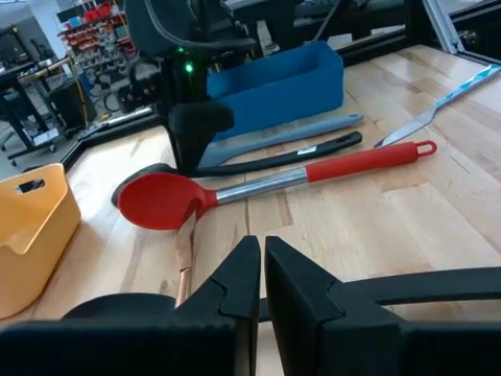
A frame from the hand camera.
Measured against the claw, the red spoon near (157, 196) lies left.
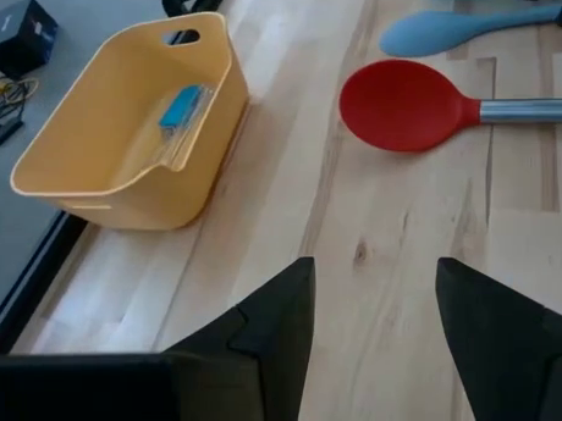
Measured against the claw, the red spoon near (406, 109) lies right.
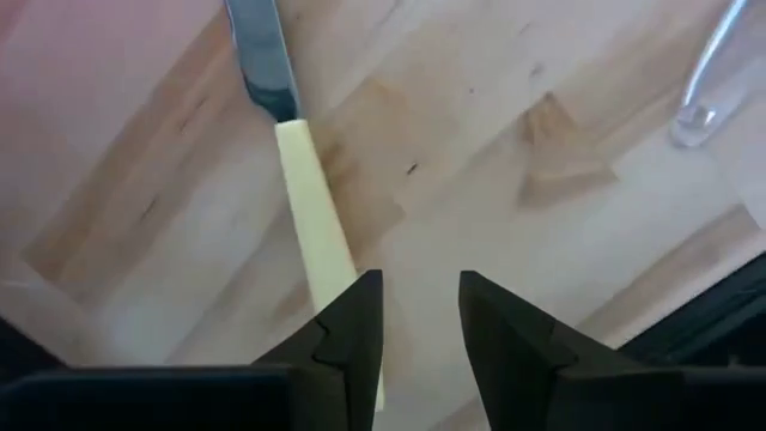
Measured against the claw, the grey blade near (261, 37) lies left.
